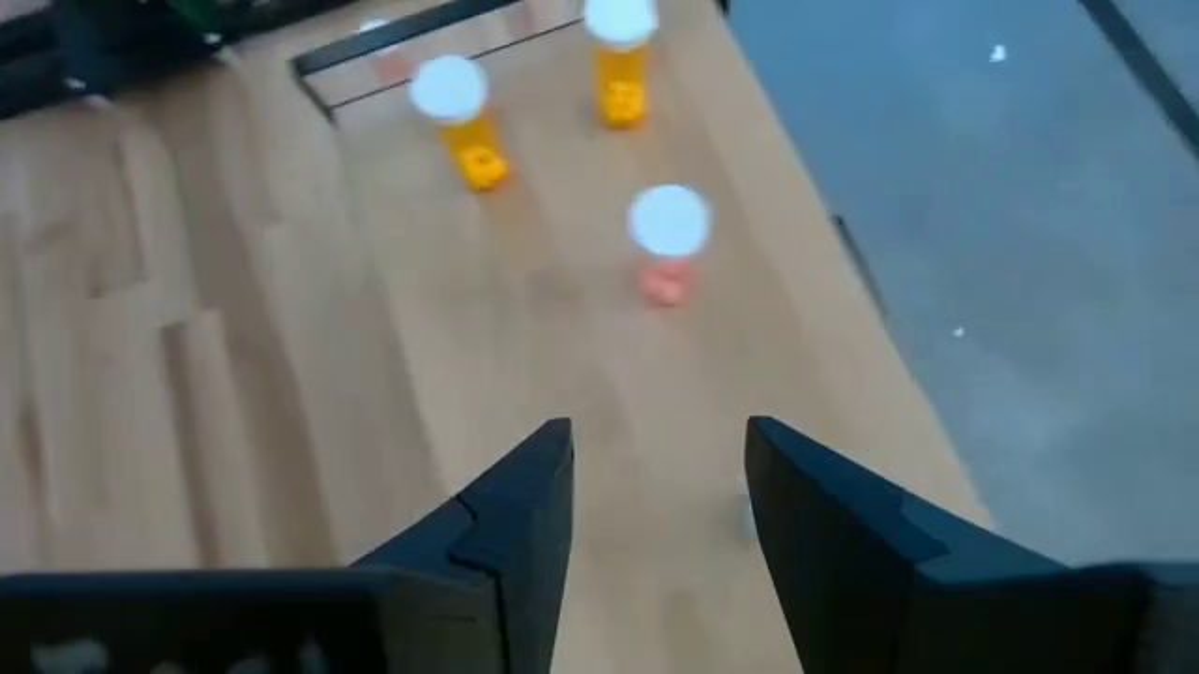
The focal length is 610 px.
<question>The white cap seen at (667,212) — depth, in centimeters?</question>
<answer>20.6 cm</answer>
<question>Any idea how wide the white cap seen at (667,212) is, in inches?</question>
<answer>1.1 in</answer>
